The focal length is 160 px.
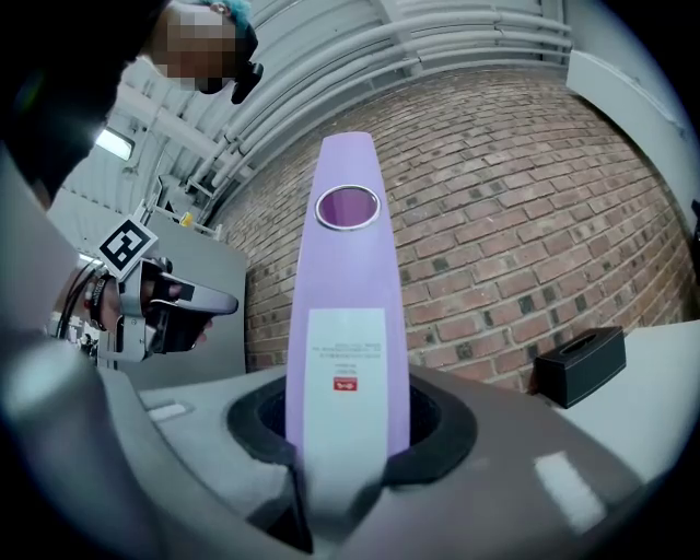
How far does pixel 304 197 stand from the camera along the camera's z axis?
30.98 inches

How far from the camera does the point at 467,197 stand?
0.43 metres

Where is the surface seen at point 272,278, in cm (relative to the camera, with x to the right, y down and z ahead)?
(-36.8, 0.7, 73.2)

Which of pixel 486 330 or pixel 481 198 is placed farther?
pixel 481 198

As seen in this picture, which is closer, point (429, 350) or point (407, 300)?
point (429, 350)

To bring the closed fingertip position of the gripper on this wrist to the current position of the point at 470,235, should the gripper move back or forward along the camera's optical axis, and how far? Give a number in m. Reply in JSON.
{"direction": "forward", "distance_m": 0.295}

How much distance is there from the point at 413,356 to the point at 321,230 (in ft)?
1.38

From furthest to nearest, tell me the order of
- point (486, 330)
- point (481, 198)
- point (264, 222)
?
point (264, 222), point (481, 198), point (486, 330)

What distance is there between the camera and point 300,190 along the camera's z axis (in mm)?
826

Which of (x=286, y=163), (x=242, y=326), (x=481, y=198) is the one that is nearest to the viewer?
(x=481, y=198)

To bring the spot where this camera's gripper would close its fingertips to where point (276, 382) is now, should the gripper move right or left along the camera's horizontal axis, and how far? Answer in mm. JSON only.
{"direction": "left", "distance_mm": 31}

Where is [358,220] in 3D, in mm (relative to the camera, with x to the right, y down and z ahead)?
(5, -36, 101)

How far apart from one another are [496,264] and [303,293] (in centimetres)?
49.2

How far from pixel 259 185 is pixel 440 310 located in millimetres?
1509

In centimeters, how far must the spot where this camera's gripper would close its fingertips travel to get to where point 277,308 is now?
64.8

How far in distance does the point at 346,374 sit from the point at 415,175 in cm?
66.9

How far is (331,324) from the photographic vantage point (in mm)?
77

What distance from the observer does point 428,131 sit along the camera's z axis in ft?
1.82

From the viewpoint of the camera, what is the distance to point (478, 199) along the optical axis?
0.41 m

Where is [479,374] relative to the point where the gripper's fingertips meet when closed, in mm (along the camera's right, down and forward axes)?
(323, 188, 201)

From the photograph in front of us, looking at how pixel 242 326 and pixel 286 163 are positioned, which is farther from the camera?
pixel 286 163

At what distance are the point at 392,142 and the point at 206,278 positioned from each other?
39.60 inches

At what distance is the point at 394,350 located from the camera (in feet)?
0.23

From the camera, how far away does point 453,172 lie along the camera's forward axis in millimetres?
464

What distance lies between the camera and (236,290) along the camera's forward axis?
666mm

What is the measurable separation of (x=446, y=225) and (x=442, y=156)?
12.59 inches

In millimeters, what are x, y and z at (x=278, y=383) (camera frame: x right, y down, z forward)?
(-37, 54, 70)
